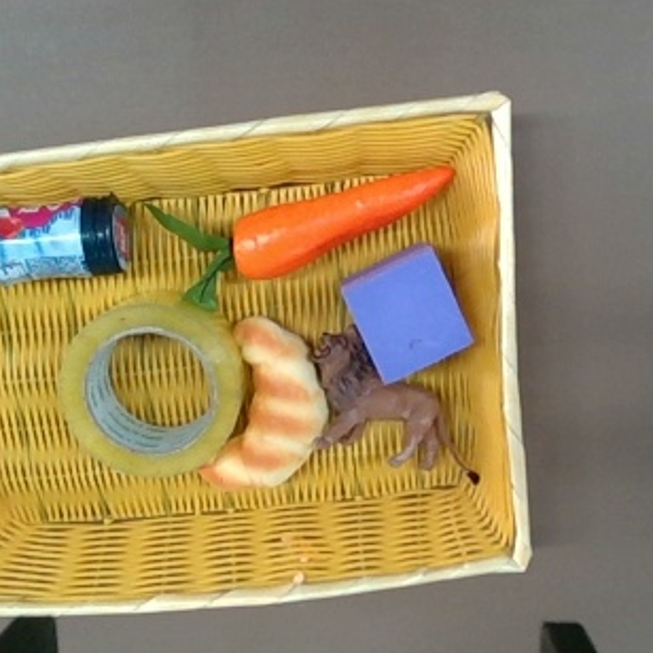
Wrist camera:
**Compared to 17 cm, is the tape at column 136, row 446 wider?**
No.

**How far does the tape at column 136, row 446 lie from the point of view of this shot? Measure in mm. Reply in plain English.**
The range from the camera to the tape at column 136, row 446 is 517 mm.

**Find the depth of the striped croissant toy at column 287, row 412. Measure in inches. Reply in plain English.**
Measured from the camera, the striped croissant toy at column 287, row 412 is 20.4 in away.

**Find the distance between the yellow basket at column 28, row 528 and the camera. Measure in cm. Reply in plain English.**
Relative to the camera, the yellow basket at column 28, row 528 sits at a depth of 57.3 cm.

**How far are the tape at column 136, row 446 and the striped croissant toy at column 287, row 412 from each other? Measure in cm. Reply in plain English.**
Measured in 3D, the distance from the tape at column 136, row 446 to the striped croissant toy at column 287, row 412 is 9.7 cm.

